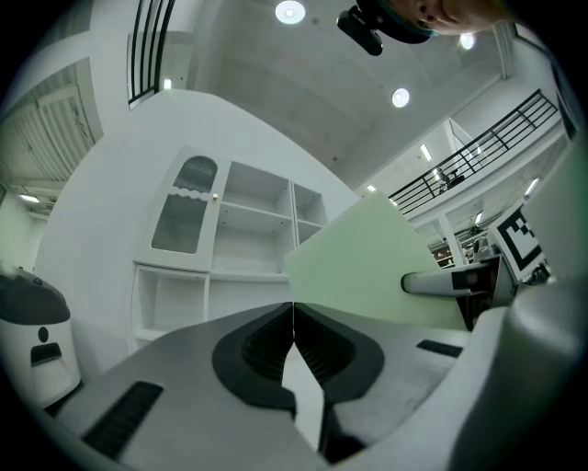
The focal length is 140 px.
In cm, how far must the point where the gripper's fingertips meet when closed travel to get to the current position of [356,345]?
6.1

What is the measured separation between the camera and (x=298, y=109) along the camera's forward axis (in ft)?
11.16

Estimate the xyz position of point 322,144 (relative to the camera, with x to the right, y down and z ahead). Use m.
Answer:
(1.057, -3.298, 4.498)

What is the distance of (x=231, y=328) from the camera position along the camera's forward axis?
2.57 inches

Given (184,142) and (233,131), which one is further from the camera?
(233,131)

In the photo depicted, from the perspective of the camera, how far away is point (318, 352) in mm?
77

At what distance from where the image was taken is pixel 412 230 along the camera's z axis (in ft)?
0.54

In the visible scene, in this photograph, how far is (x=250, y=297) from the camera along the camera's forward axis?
728mm

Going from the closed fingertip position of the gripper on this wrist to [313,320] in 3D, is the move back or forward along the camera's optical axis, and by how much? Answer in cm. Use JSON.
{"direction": "back", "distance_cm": 2.7}

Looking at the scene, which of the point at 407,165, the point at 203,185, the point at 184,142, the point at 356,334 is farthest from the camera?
the point at 407,165

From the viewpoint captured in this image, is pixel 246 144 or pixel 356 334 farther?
pixel 246 144

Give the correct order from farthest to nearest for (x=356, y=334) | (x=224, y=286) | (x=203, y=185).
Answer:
(x=224, y=286) → (x=203, y=185) → (x=356, y=334)

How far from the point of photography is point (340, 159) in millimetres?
5215

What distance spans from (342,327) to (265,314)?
49 millimetres

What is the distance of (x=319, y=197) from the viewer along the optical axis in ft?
3.48

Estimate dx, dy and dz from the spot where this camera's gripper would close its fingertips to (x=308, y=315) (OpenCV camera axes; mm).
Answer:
(2, 2, -21)

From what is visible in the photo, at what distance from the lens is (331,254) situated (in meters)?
0.20

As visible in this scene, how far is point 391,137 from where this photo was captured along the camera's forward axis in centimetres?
370.7

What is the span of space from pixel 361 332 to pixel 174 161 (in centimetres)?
88.5

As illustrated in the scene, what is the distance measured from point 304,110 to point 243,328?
16.918 ft

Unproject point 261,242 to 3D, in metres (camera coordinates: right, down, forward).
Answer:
(-0.211, 0.046, 0.886)

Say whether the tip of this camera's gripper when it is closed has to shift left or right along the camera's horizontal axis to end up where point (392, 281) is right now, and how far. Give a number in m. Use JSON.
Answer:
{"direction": "right", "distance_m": 0.120}

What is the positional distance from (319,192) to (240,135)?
108.4 cm

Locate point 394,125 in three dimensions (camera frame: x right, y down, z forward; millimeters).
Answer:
(3476, -3793, 3425)

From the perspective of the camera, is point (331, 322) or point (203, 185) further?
point (203, 185)

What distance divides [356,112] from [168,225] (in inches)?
220.64

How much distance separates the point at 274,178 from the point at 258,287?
696mm
